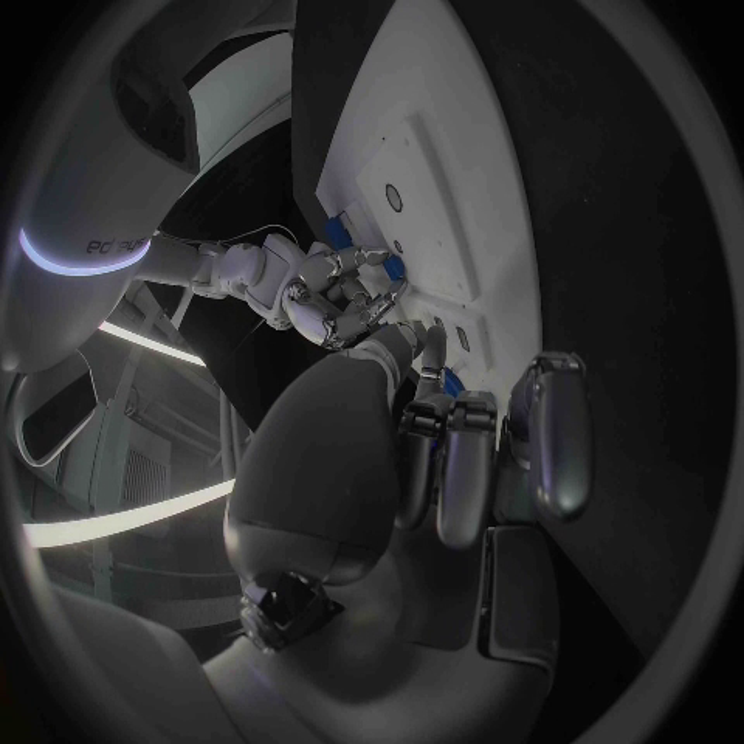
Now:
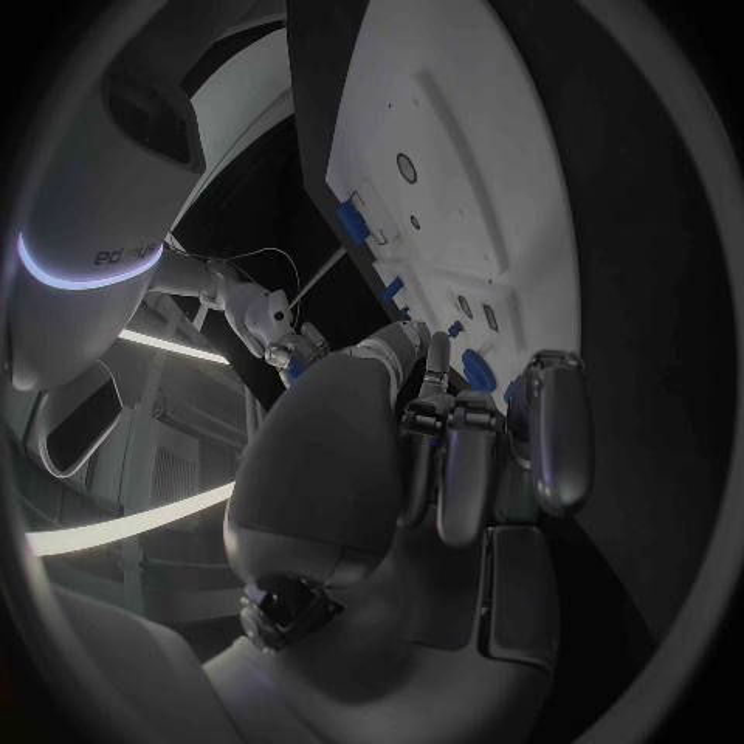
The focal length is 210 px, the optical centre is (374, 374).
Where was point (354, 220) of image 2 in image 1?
[341, 236]
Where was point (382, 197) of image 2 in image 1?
[368, 219]
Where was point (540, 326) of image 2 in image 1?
[507, 348]
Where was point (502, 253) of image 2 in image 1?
[475, 283]
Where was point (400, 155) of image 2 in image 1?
[389, 186]
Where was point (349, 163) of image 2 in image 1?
[340, 182]
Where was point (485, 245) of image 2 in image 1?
[460, 275]
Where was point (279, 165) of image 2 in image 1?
[270, 169]
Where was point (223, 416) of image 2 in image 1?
[197, 419]
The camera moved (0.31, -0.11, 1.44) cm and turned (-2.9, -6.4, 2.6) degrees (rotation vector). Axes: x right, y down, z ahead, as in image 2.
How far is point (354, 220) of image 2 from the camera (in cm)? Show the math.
In image 1: (341, 236)
Lens distortion: too large to triangulate
Depth ~ 29.4 cm
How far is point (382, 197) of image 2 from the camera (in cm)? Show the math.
In image 1: (368, 219)
Lens distortion: too large to triangulate
Depth ~ 21.7 cm
